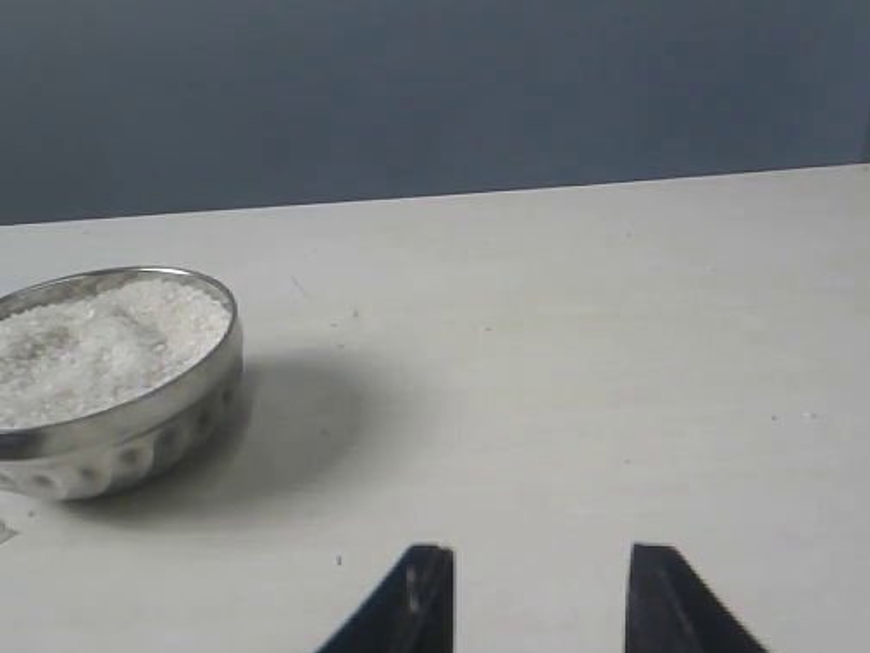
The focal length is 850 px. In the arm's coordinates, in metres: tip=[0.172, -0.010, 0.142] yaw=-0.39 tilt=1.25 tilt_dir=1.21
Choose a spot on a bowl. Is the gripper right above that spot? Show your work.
Bowl: at (109, 381)
Going straight down, the gripper lands: below the picture
Error right in the picture ≈ -0.198 m
Error up in the picture ≈ 0.217 m
Picture right, in the arm's axes = (cos(yaw), sin(yaw)) = (cos(-0.39), sin(-0.39)) = (0.925, -0.380)
Picture up, in the arm's axes = (-sin(yaw), cos(yaw)) = (0.380, 0.925)
Move = error right · picture right + error up · picture up = -0.198 · (0.925, -0.380) + 0.217 · (0.380, 0.925) = (-0.101, 0.276) m
Goal = tip + move = (0.172, -0.010) + (-0.101, 0.276) = (0.071, 0.266) m
Distance to move = √((-0.101)² + 0.276²) = 0.294 m
Lined up (within 0.02 m)? 0.294 ≥ 0.02, so no
